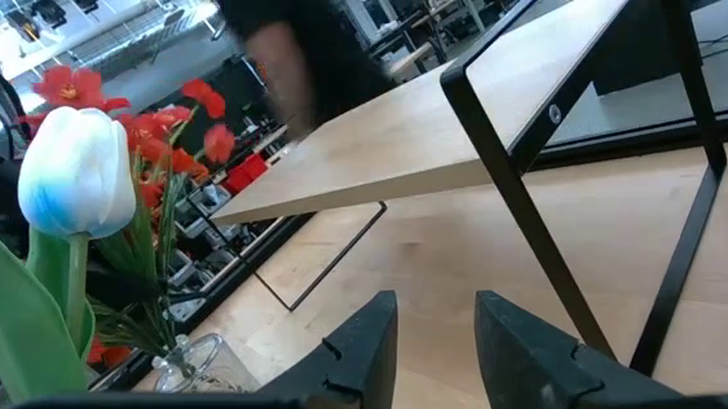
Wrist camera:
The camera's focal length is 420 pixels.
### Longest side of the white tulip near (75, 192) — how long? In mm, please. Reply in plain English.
The longest measurement of the white tulip near (75, 192) is around 44 mm.

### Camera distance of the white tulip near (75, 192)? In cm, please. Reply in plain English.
The estimated depth of the white tulip near (75, 192) from the camera is 13.7 cm.

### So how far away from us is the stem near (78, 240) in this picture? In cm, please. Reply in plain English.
The distance from the camera to the stem near (78, 240) is 14.4 cm.

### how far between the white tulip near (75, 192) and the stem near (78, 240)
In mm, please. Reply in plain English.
Measured in 3D, the distance from the white tulip near (75, 192) to the stem near (78, 240) is 18 mm.

